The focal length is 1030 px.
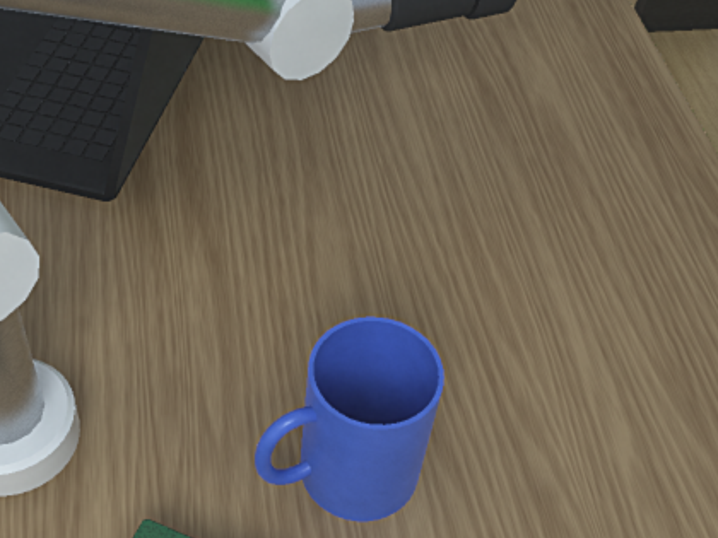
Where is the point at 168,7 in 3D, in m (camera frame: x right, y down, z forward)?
(-0.103, -0.141, 0.551)

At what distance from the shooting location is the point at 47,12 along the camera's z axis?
49.7cm

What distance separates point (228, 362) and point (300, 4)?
257 mm

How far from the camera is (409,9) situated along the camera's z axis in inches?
27.26

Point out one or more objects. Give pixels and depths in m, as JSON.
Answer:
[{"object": "mug", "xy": [366, 390], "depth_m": 0.684}]

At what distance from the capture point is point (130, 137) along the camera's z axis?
0.778m

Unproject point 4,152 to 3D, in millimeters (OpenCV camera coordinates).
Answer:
(-291, -95, 835)

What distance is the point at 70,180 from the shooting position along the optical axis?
0.821 meters

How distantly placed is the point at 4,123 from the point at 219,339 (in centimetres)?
28.5

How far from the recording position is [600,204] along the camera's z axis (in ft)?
2.864

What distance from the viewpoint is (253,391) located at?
0.720 meters

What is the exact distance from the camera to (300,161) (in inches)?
34.47

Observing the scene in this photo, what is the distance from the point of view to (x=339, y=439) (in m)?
0.596

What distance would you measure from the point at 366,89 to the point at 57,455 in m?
0.457
